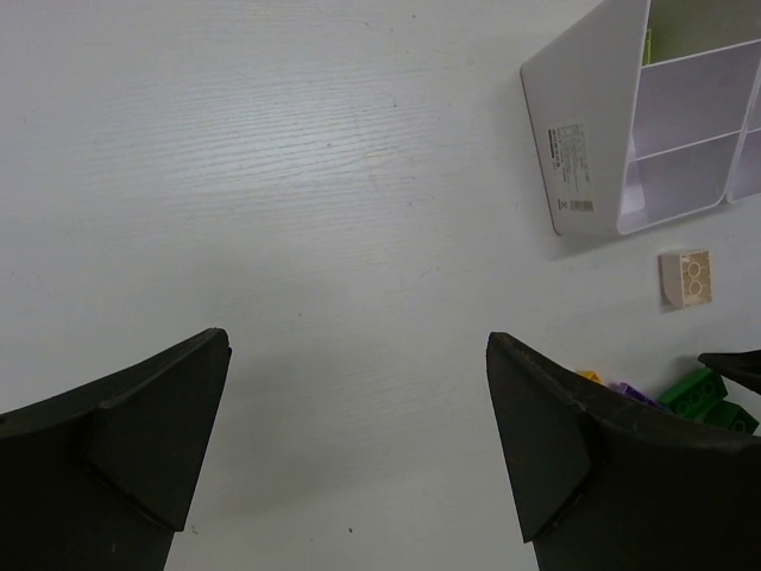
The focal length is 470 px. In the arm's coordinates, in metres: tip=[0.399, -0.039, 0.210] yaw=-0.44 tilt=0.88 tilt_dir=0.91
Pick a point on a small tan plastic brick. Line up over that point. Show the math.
Small tan plastic brick: pixel (685, 270)
Spot straight below the gripper: (297, 303)
Offset right in the image ~ 0.326 m
Offset up in the image ~ 0.025 m
Image right, in the arm's axes = (cos(yaw), sin(yaw)) = (cos(-0.44), sin(-0.44)) = (0.905, -0.426)
Image up, in the arm's axes = (-sin(yaw), cos(yaw)) = (0.426, 0.905)
Move = offset right * image right + offset up * image up = 0.326 * (0.905, -0.426) + 0.025 * (0.426, 0.905) = (0.306, -0.116) m
Target = tip + move = (0.399, -0.039) + (0.306, -0.116) = (0.705, -0.155) m
Length of the move = sqrt(0.306**2 + (-0.116)**2) = 0.327 m
Lined up already (within 0.02 m)? 0.327 >= 0.02, so no
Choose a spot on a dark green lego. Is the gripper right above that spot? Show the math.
Dark green lego: pixel (702, 391)
Spot straight below the gripper: (297, 303)
Offset right in the image ~ 0.361 m
Offset up in the image ~ -0.084 m
Image right, in the arm's axes = (cos(yaw), sin(yaw)) = (cos(-0.44), sin(-0.44)) = (0.905, -0.426)
Image up, in the arm's axes = (-sin(yaw), cos(yaw)) = (0.426, 0.905)
Move = offset right * image right + offset up * image up = 0.361 * (0.905, -0.426) + (-0.084) * (0.426, 0.905) = (0.291, -0.230) m
Target = tip + move = (0.399, -0.039) + (0.291, -0.230) = (0.690, -0.269) m
Length of the move = sqrt(0.291**2 + (-0.230)**2) = 0.371 m
Lined up (within 0.02 m)? 0.371 >= 0.02, so no
